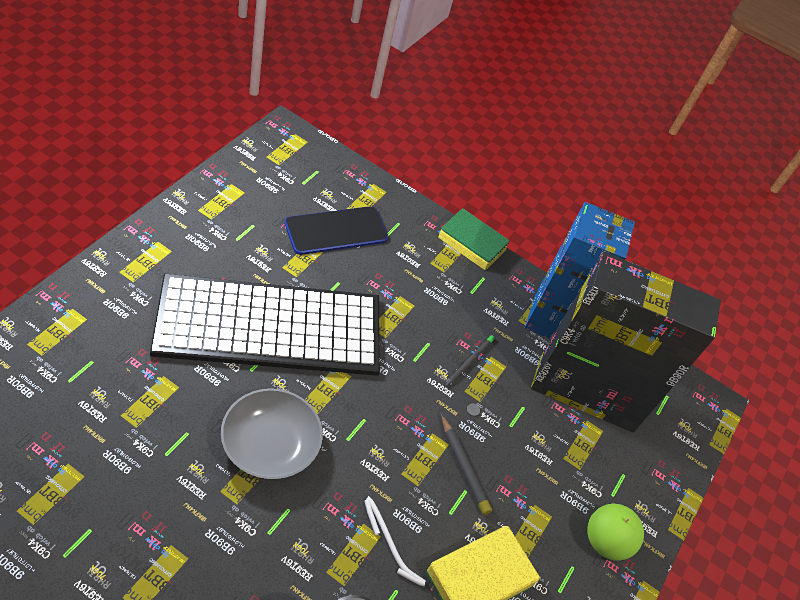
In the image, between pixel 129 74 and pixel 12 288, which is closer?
pixel 12 288

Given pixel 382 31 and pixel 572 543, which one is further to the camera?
pixel 382 31

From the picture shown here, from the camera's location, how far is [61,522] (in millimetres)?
980

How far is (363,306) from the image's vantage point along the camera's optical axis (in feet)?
4.025

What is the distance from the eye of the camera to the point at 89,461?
1.029 m

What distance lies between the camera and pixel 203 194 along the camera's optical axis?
1.313 m

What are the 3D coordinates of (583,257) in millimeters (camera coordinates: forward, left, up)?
(1137, -240, 56)

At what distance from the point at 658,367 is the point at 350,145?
65.58 inches

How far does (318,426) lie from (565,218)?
5.460 feet

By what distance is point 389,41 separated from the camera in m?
2.576

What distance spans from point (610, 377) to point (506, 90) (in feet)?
6.354

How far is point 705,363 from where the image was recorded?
7.735 feet

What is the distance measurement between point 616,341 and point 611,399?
0.120 meters

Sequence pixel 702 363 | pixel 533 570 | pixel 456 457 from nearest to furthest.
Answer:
pixel 533 570 < pixel 456 457 < pixel 702 363

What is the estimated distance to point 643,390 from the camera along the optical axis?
113.4 cm

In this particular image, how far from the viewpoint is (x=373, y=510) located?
41.64 inches

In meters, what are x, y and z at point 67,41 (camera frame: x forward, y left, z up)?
(2.620, 1.004, 0.780)
